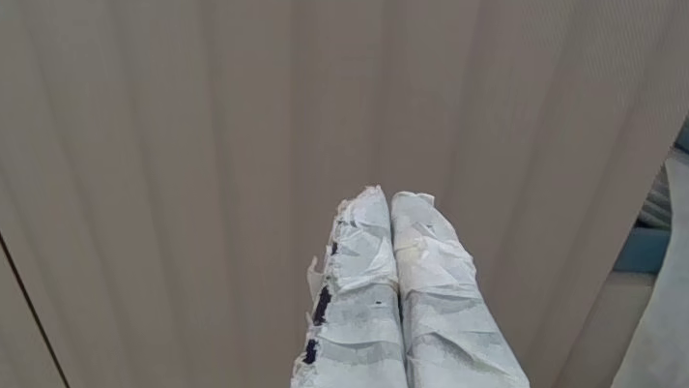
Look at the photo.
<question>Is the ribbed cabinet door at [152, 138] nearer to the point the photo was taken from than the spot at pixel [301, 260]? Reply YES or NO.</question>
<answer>YES.</answer>
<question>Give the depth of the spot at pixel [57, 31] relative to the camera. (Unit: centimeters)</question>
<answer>31.6 cm.</answer>
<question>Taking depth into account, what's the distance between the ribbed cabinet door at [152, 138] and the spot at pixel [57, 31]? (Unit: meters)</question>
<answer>0.071 m.</answer>
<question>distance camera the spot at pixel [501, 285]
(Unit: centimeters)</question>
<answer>42.3 cm.</answer>
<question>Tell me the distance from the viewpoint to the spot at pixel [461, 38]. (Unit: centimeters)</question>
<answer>31.3 cm.</answer>
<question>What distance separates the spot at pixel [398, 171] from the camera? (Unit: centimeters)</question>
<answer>36.4 cm.</answer>
